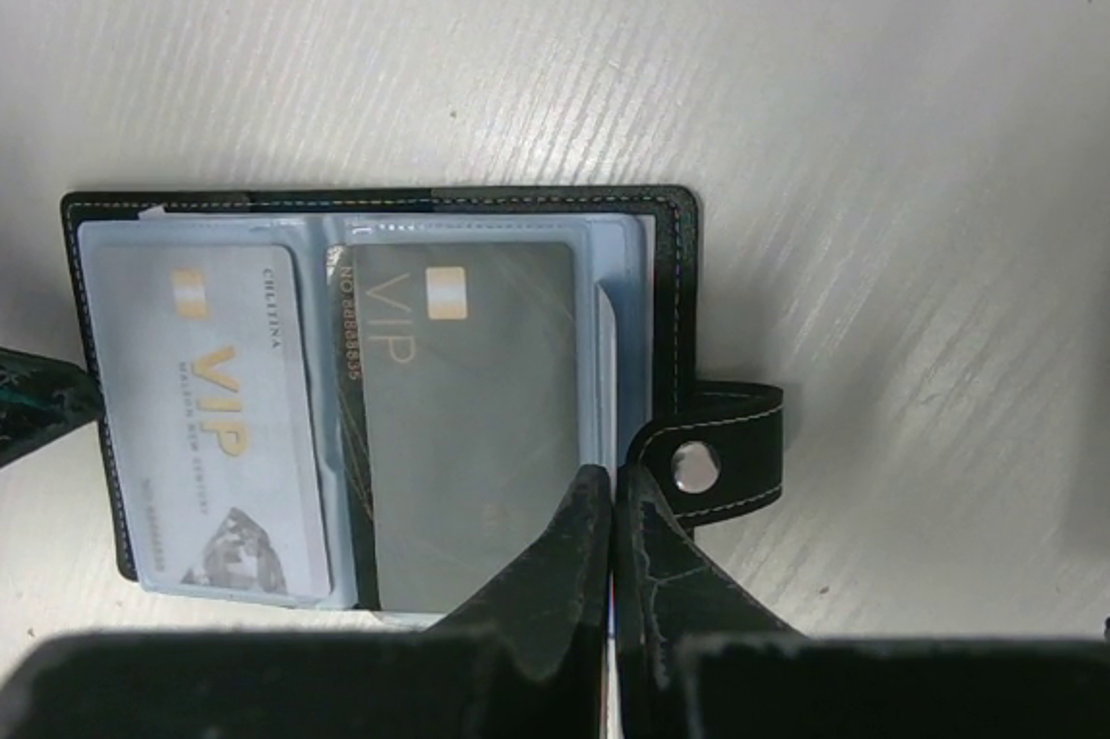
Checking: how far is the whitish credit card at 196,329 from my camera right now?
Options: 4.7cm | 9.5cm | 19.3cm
19.3cm
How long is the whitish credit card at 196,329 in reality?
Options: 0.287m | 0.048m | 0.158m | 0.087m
0.087m
